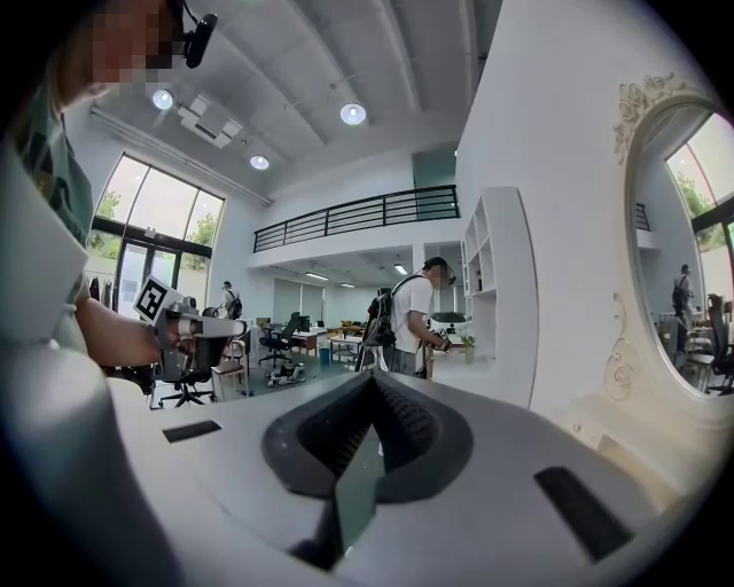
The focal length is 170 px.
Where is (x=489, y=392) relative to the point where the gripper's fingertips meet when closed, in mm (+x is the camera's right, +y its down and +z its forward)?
(686, 537, 679)

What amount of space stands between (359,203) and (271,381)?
402.5 cm

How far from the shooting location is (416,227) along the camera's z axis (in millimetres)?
3281

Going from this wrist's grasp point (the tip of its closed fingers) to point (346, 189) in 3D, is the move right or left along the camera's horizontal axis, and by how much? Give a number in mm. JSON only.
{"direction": "left", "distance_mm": 588}

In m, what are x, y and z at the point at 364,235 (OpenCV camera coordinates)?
(-0.123, -1.177, 3.703)

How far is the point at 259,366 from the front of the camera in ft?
9.158

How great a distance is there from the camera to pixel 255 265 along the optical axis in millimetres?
5052

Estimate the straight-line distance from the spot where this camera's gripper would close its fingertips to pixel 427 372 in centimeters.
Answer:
247.1

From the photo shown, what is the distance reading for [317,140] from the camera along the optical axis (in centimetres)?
402.4

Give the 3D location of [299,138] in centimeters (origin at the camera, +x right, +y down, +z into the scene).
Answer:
(-201.2, -435.9, 385.7)

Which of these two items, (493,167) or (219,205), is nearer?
(493,167)

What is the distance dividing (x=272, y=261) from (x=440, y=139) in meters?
5.583

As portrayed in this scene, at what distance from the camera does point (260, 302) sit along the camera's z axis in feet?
18.275

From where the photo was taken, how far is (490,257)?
1.086 metres

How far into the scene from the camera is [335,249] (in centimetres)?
394.5

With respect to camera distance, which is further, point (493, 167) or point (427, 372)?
point (427, 372)

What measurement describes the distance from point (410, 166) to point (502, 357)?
173.77 inches

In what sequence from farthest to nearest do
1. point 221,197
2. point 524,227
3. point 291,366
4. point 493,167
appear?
point 221,197
point 291,366
point 493,167
point 524,227

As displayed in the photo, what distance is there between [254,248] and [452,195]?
6083 millimetres

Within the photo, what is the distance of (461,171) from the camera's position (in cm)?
232.3

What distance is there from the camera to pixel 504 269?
83.6 centimetres

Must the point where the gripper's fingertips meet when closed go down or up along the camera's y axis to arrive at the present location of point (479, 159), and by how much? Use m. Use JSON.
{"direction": "up", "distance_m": 1.428}

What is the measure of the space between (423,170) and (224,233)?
6.040 meters

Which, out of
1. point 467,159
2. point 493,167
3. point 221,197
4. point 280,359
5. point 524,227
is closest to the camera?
point 524,227

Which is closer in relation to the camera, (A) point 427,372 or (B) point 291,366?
(A) point 427,372

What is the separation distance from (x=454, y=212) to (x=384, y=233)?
59.28 inches

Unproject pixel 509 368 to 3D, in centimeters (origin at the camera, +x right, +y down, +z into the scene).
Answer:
(78.1, 44.4, 76.2)
